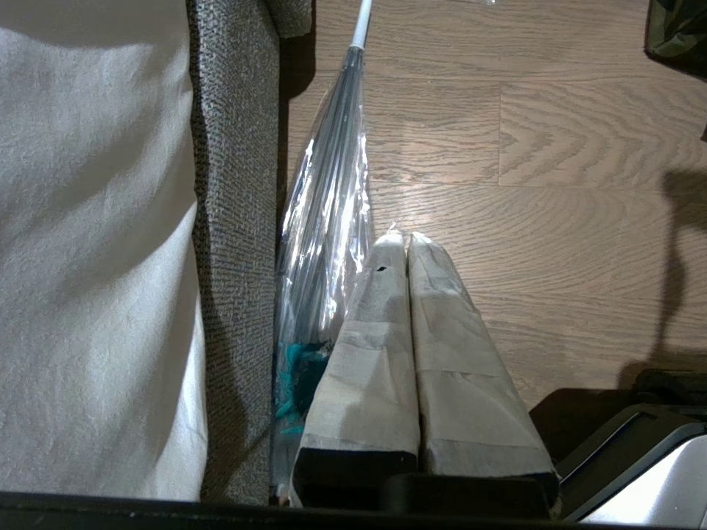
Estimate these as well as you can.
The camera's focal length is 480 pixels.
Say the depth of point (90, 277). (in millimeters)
About 175 mm.
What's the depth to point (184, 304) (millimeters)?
About 246 mm.
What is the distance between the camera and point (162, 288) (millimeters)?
About 223 mm.
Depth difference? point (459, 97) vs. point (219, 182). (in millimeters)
About 296 mm.
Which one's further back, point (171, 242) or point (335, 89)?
Point (335, 89).
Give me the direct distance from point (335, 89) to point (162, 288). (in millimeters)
About 427 mm.
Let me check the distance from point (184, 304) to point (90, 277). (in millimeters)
About 73 mm.
